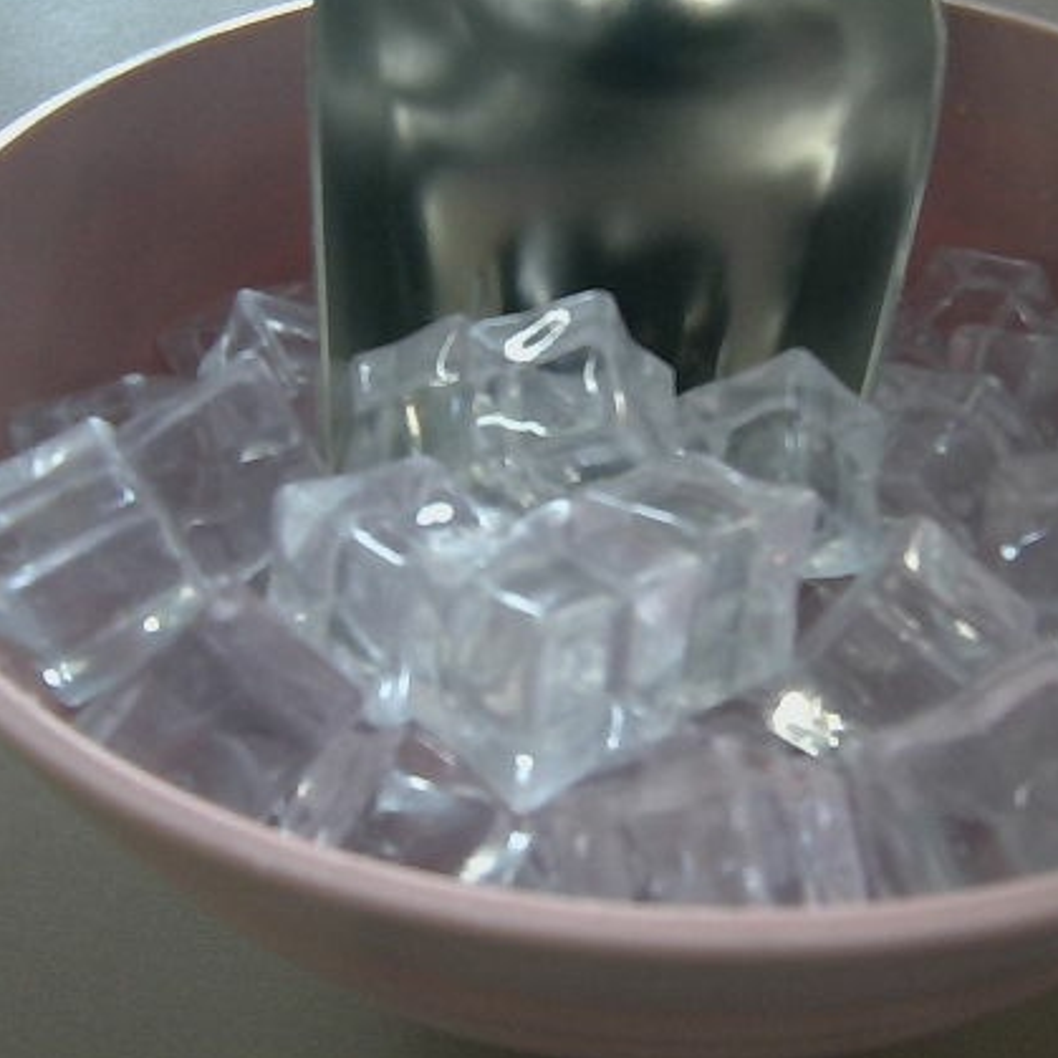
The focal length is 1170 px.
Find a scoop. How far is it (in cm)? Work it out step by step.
Location: (481, 172)
Edges: (316, 145), (930, 145)
Size in pixels = 930 - 316 = 614 px
Physical size: about 10.0 cm
Depth = focal length * physical size / size in pixels = 1170 * 10.0 / 614 = 19.1 cm
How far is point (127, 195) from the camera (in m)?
0.194
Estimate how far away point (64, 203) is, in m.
0.184
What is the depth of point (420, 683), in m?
0.143
